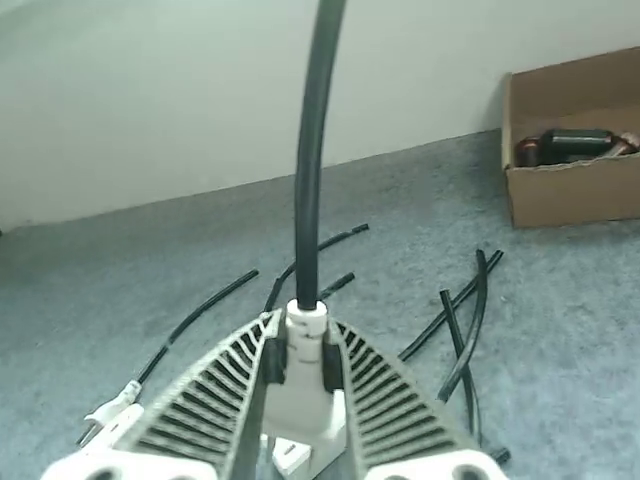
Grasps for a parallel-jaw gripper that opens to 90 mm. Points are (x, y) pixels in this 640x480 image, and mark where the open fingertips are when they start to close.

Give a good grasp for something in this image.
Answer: [[429, 314], [506, 321]]

